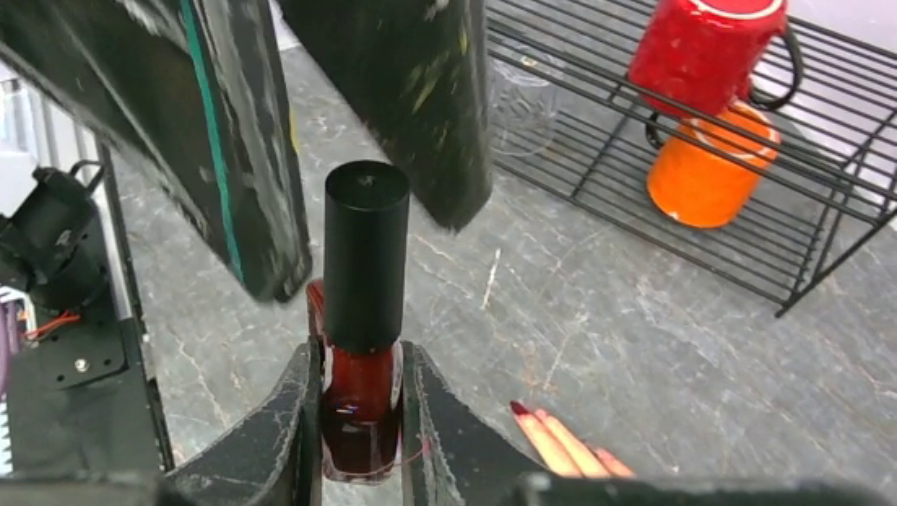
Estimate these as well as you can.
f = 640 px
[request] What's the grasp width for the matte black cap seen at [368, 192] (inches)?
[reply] roughly 0.5 in
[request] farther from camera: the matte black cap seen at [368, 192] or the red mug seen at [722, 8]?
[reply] The red mug is further away.
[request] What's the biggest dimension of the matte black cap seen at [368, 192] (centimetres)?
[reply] Around 3.6 cm, longest side.
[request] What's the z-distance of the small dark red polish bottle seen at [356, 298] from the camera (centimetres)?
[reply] I'd say 11.1 cm.
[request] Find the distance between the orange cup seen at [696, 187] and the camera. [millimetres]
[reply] Maybe 569 mm.
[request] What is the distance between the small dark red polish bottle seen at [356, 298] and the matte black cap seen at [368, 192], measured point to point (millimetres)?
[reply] Close to 19 mm.
